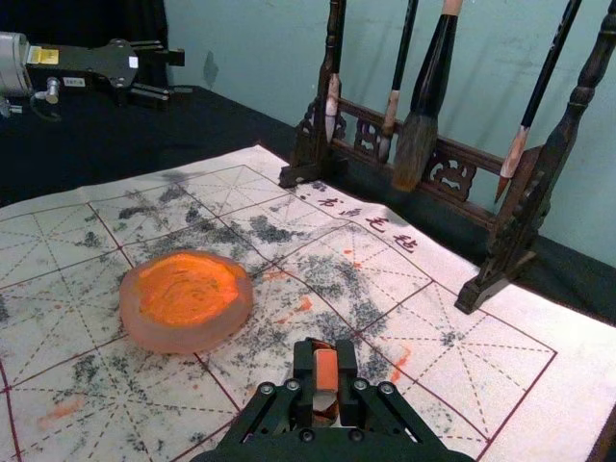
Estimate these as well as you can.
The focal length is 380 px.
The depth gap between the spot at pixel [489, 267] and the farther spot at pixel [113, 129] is 30 centimetres.
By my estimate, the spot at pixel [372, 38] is 49 centimetres from the camera.
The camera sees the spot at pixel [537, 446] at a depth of 21 centimetres.
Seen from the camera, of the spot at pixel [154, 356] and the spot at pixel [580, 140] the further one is the spot at pixel [580, 140].
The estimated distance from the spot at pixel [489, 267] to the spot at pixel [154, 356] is 25 centimetres.
